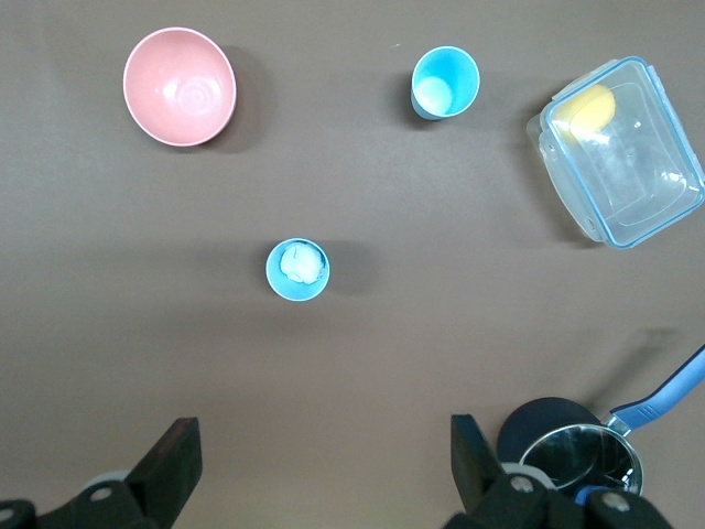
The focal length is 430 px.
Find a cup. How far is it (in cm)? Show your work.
Pixel: (446, 74)
Edge pixels: (445, 46), (445, 117)
Apparent size = 117 − 46 = 71 px
Physical size ≈ 8.7 cm
Distance = focal length × physical size ÷ apparent size = 430 × 8.7 ÷ 71 = 52.7 cm
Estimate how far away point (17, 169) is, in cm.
57.2
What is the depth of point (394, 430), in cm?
63.9
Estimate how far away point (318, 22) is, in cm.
54.4
